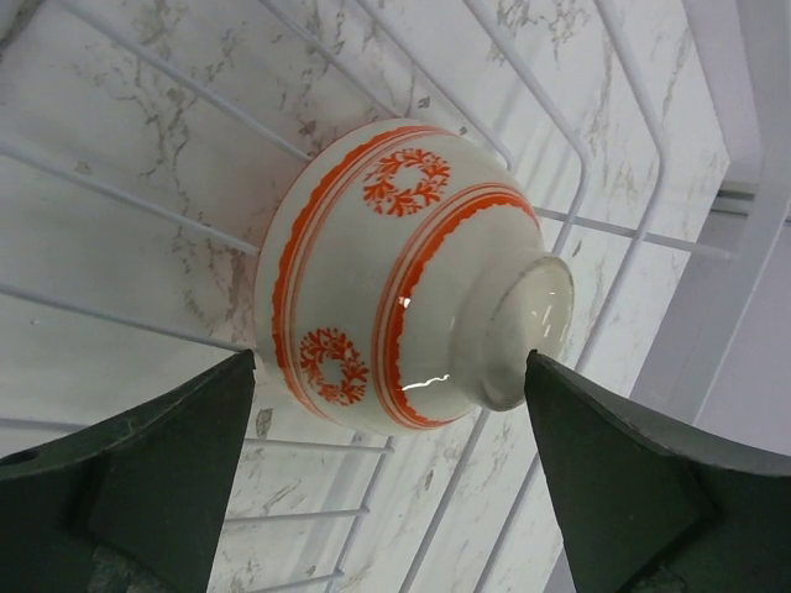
Which side of the dish rack seen at (739,289) would you tap to send it toward the middle of the picture, left or right?
right
If the dish rack seen at (739,289) were pushed to the left in the image, would it end up nearer the photo's centre?
yes
